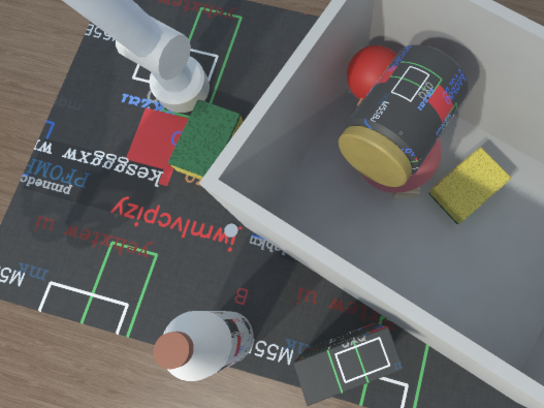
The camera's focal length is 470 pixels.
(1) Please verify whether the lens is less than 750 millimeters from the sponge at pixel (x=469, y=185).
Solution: Yes.
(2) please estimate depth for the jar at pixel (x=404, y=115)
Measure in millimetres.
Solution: ~434 millimeters.
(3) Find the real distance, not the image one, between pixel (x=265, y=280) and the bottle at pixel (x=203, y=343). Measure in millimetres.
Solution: ~190 millimeters.
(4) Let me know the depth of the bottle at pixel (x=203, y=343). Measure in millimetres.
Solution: ~437 millimeters.
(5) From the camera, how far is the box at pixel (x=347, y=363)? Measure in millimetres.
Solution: ~419 millimeters.
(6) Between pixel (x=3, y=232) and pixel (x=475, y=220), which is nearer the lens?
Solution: Pixel (x=475, y=220).
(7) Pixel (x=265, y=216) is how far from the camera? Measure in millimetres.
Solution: ~409 millimeters.
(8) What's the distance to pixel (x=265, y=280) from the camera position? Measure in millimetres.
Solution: ~617 millimeters.
